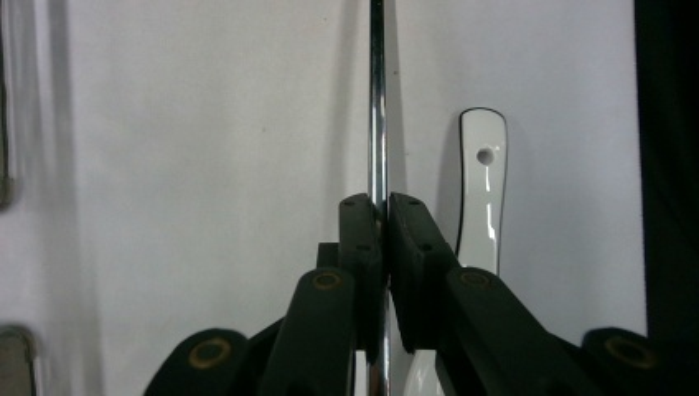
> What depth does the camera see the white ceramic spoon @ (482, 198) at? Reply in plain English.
It's about 12.4 centimetres away.
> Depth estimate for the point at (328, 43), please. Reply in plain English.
About 13.7 centimetres from the camera.
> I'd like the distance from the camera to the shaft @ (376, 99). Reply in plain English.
It's roughly 13.3 centimetres from the lens.
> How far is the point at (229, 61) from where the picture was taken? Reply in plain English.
About 13.9 centimetres.
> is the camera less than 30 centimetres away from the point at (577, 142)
Yes.
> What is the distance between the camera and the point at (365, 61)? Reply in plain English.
About 13.7 centimetres from the camera.
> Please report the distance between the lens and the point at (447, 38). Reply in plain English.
Roughly 13.6 centimetres from the viewpoint.
